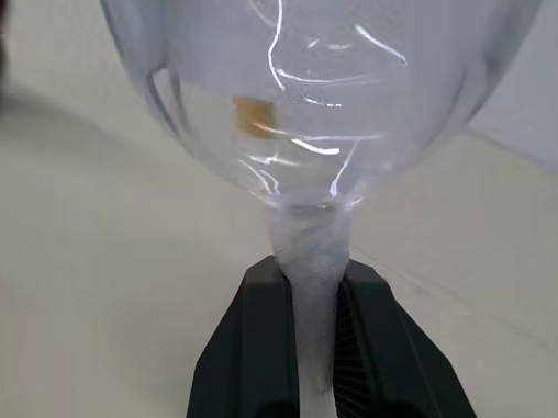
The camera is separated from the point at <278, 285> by 0.075 metres.
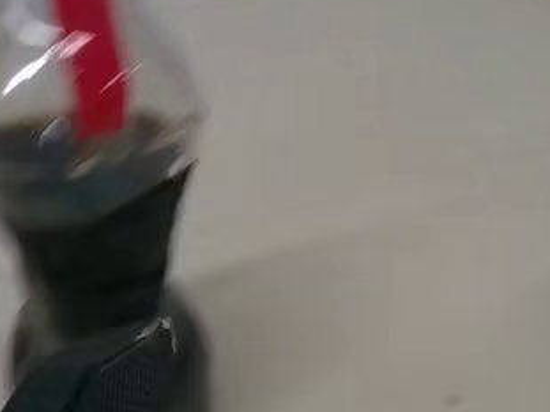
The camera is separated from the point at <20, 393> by 0.075 metres.
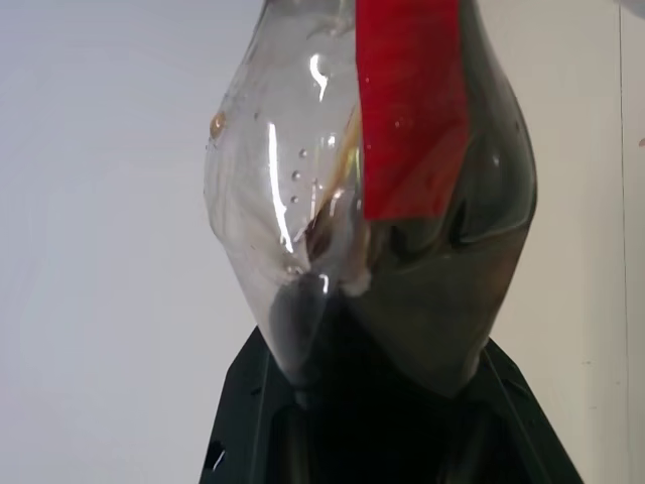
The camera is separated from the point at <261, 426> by 0.060 metres.
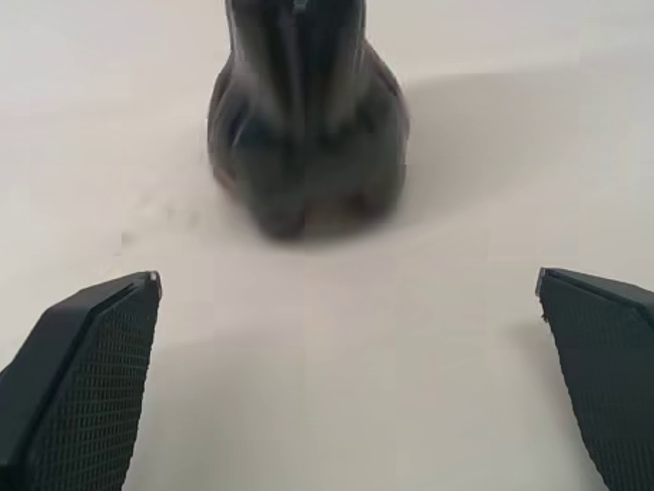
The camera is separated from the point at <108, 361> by 0.077 metres.
